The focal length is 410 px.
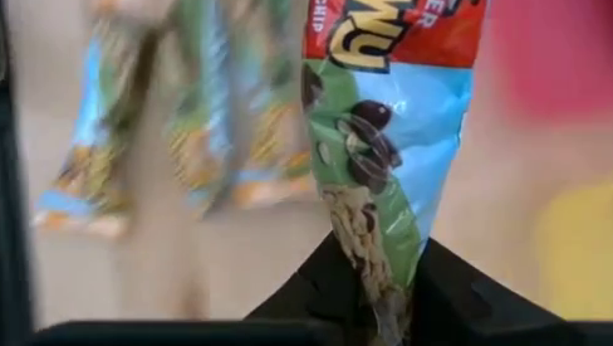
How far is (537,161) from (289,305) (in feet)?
0.63

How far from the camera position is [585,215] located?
203 mm

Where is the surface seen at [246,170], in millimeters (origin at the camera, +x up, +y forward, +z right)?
(1, 203, -29)

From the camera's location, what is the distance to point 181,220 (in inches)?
8.76

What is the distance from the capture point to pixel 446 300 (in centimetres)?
6.4

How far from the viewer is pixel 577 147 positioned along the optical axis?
0.20 metres

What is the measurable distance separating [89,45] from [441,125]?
0.683ft

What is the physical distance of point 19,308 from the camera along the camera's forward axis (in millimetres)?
229

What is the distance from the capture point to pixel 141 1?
220mm

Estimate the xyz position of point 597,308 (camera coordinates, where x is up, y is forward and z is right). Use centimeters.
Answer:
(-7.0, 20.0, 15.0)

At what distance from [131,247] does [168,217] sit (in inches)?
1.02

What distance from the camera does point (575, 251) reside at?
20.2 cm

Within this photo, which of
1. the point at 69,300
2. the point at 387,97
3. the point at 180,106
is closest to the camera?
the point at 387,97

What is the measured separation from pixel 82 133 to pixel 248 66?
0.290ft

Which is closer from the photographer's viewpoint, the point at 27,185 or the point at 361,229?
the point at 361,229

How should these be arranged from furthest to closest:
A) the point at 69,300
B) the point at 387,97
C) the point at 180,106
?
the point at 69,300 > the point at 180,106 > the point at 387,97

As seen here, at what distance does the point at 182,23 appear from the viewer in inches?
8.26

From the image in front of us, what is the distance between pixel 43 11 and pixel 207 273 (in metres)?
0.17

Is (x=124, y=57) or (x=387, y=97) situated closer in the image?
(x=387, y=97)

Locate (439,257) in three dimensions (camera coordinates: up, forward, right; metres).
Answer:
(-0.017, 0.080, 0.026)

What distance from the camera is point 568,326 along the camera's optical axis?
0.04m

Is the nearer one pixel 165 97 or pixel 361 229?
pixel 361 229

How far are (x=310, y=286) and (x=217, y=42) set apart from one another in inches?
6.58
